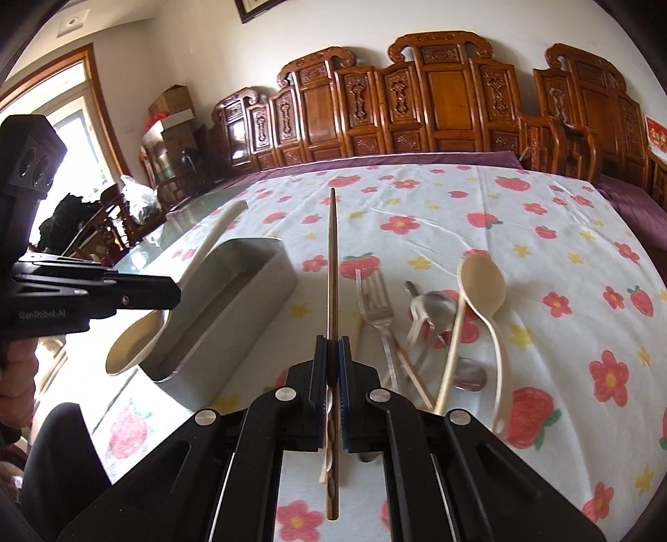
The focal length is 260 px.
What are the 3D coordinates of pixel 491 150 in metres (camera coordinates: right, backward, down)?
(0.728, -0.894, -0.596)

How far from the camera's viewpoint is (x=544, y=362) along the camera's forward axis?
0.483ft

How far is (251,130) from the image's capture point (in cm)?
148.1

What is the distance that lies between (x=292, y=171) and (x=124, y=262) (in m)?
0.963

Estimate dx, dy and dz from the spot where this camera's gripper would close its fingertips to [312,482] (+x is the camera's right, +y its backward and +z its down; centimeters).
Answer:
(-1.4, -0.6, 10.0)

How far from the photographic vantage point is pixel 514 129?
77.8cm

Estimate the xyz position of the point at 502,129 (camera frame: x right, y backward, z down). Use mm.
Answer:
(764, -811, -682)

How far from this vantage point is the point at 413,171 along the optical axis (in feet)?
1.745

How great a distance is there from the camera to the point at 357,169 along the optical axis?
25.04 inches

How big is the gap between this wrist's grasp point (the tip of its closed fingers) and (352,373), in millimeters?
37

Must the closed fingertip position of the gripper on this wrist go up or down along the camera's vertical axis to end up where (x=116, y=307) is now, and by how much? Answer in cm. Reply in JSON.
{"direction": "up", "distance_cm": 2.2}

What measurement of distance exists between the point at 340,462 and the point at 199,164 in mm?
2062

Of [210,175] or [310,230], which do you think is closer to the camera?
[310,230]

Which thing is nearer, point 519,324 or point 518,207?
point 519,324

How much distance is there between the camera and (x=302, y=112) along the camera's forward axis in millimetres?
1257

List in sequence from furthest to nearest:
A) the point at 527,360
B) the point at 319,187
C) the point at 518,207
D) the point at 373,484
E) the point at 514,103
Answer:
1. the point at 514,103
2. the point at 319,187
3. the point at 518,207
4. the point at 527,360
5. the point at 373,484

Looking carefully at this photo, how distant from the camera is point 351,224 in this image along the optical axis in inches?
15.60

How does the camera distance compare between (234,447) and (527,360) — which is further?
(527,360)

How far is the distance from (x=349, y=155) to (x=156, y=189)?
1321mm

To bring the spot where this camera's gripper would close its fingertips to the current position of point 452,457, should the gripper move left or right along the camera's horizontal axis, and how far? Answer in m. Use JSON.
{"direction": "right", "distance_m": 0.033}

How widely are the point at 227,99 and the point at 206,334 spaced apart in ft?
6.396

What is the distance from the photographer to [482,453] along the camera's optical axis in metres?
0.051

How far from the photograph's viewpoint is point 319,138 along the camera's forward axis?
129.3cm

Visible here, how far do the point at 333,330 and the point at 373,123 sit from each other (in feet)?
4.264

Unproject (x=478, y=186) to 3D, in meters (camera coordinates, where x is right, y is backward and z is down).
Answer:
(0.279, -0.409, -0.182)

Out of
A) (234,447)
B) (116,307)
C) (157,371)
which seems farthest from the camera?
(157,371)

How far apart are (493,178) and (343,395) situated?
54.4 centimetres
